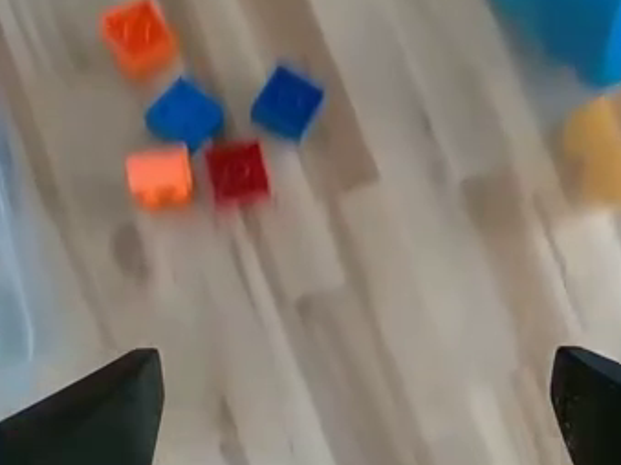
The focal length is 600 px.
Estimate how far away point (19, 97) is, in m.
0.33
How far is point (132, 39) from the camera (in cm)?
32.5
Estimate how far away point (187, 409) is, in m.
0.33
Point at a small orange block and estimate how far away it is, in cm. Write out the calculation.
Position in the image: (136, 32)
Endpoints: (120, 6), (157, 69)
Span in the image = sqrt((157 - 120)^2 + (69 - 6)^2) = 73 px
Real span: about 3.9 cm
Distance = focal length * real span / span in the image = 600 * 3.9 / 73 = 32.1 cm
